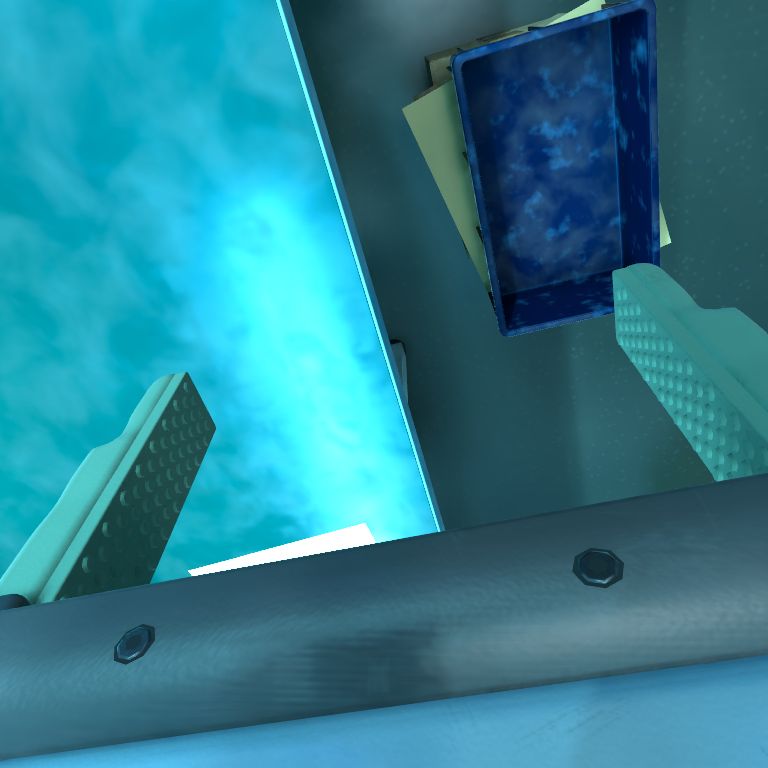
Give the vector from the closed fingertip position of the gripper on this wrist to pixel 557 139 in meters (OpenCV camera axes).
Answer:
(0.212, -0.296, 0.566)

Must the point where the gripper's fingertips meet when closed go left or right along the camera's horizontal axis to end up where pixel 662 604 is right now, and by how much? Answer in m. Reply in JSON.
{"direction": "right", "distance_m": 0.021}

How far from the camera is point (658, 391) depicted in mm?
122

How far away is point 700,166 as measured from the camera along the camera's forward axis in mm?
1022

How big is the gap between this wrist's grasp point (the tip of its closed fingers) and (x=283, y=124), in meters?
0.203

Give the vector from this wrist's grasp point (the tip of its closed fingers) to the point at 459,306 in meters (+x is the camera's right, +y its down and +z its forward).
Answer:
(0.149, -0.149, 1.017)

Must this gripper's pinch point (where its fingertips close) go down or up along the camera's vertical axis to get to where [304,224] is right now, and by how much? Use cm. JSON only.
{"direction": "up", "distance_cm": 8.3}

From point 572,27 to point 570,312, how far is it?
31.5cm

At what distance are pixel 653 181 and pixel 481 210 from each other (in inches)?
7.50

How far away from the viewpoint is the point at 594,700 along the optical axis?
46 mm

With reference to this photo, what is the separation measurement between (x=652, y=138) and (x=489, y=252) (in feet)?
0.673

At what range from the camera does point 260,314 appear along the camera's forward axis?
35.9 cm

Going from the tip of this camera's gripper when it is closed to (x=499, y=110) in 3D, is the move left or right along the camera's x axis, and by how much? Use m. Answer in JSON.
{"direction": "right", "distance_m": 0.137}

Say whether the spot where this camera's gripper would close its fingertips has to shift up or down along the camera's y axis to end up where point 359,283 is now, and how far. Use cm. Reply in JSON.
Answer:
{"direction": "up", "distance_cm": 5.3}

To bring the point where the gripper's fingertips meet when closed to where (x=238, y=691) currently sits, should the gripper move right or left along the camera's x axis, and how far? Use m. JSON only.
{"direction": "left", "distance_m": 0.018}

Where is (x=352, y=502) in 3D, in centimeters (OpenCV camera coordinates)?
(-2.4, 9.1, 44.2)

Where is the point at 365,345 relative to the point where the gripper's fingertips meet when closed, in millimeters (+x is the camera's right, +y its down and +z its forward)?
(-15, -17, 217)

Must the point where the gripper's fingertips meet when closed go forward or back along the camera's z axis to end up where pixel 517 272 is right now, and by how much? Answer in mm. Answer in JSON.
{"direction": "forward", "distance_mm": 658}

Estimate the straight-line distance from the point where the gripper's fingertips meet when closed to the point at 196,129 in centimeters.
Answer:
22.1

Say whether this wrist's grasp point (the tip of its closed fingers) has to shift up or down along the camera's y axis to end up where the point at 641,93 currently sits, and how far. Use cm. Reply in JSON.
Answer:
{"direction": "up", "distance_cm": 30.1}
